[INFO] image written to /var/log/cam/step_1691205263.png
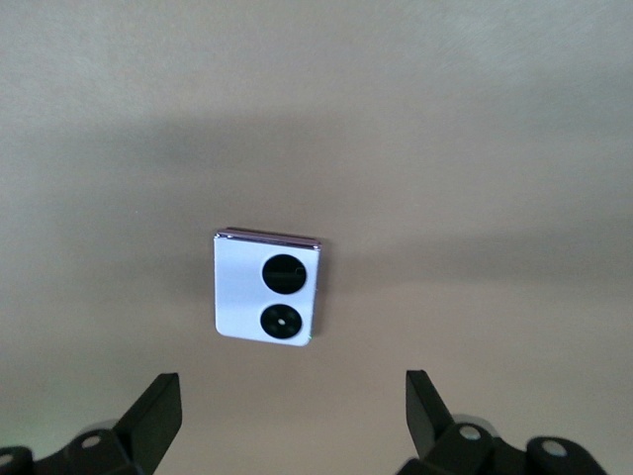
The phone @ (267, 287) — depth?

26.7 centimetres.

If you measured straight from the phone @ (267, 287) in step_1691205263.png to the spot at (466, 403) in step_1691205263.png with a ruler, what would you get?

19.3 centimetres.

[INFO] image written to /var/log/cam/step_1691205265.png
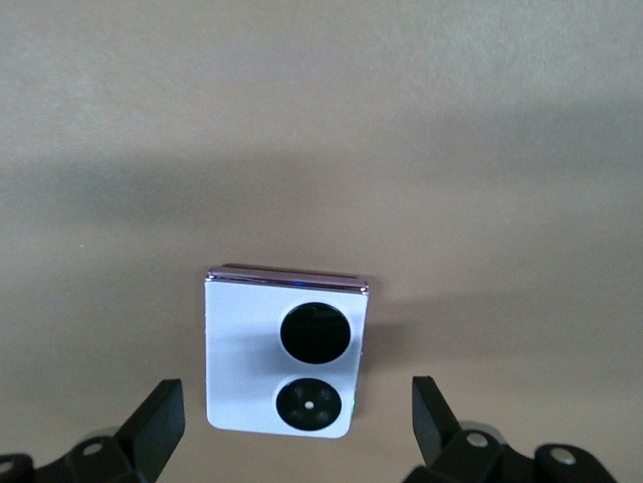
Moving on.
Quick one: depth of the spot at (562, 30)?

14.9 centimetres.

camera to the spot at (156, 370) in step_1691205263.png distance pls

33.1 centimetres.

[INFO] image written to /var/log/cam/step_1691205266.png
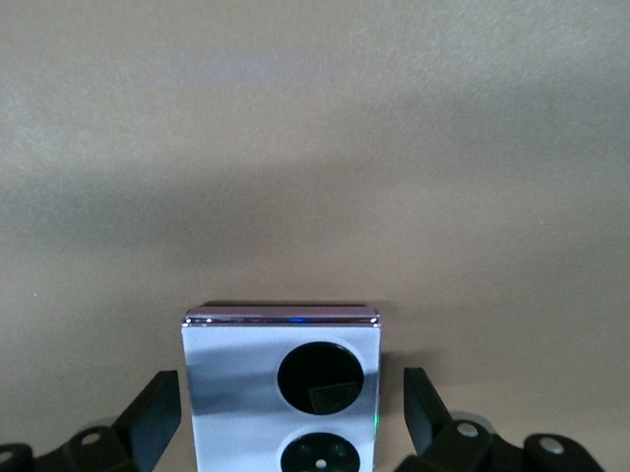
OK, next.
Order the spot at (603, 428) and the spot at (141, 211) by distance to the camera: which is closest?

The spot at (141, 211).

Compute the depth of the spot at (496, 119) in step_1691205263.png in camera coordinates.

22.7 centimetres.

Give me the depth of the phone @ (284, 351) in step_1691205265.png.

17.4 centimetres.

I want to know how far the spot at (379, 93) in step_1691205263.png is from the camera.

22.7 centimetres.

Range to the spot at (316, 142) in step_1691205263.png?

24.2 centimetres.

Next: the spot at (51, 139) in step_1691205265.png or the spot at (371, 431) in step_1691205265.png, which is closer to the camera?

The spot at (51, 139) in step_1691205265.png.

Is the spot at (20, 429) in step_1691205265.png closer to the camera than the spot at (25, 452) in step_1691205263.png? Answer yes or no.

No.

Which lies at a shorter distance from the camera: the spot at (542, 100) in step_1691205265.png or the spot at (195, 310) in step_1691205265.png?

The spot at (542, 100) in step_1691205265.png.

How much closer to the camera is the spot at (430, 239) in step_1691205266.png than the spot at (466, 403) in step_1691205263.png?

17.4 centimetres.

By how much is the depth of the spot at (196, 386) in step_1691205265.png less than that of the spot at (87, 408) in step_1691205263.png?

15.6 centimetres.

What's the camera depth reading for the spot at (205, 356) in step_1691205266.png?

13.5 centimetres.

